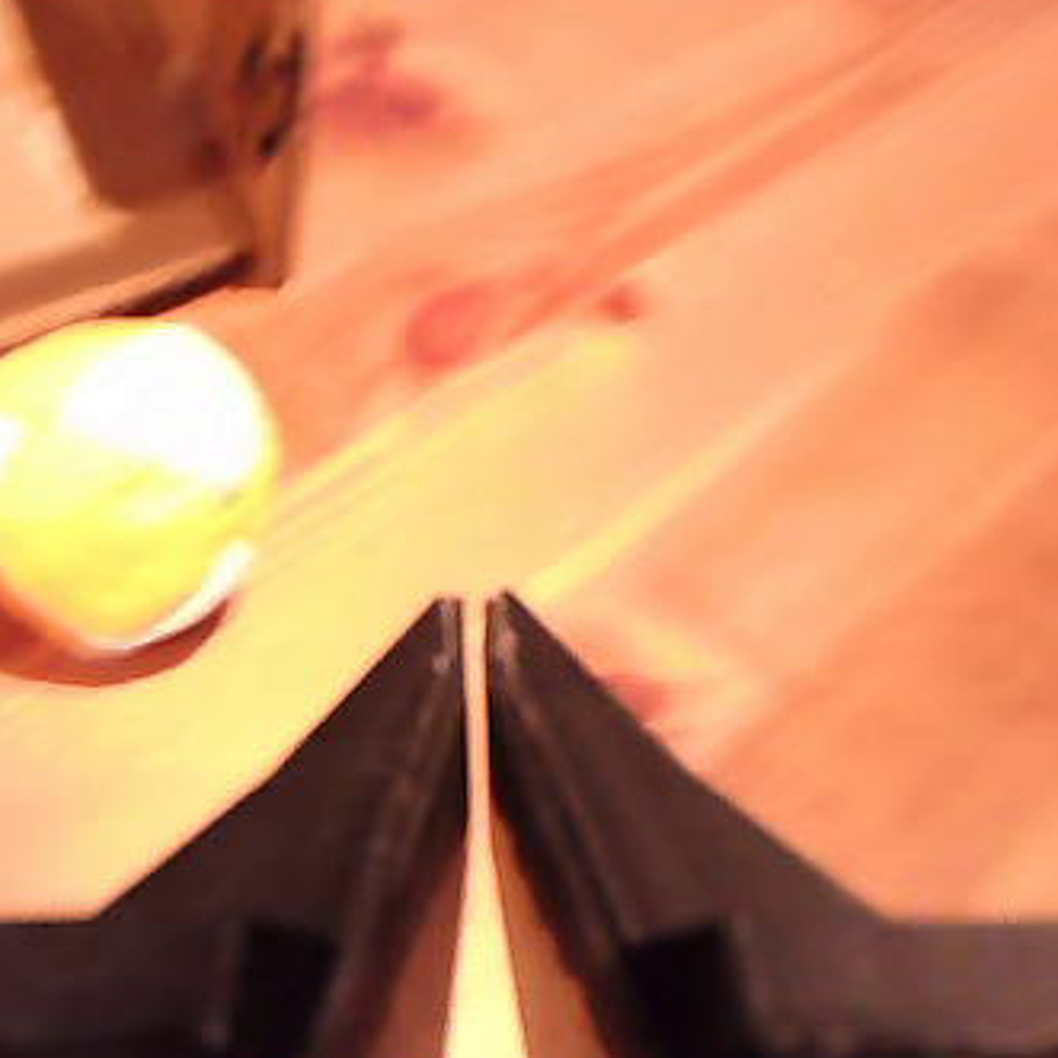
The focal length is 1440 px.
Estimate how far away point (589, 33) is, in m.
0.400
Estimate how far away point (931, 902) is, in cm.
24.5
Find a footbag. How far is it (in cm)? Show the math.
Position in the image: (110, 484)
Opposite edges: (4, 358), (225, 592)
Apparent span = √((225 - 4)² + (592 - 358)²) = 322 px
Actual span ≈ 5.2 cm
Distance from the camera = focal length × actual span / apparent span = 1440 × 5.2 / 322 = 23.3 cm
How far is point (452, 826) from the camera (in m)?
0.106
